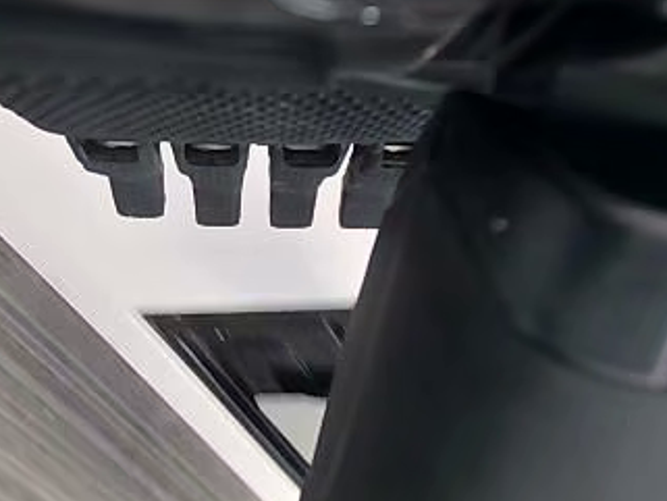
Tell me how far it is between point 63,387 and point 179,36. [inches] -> About 30.5 inches
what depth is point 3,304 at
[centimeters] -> About 67.0 centimeters
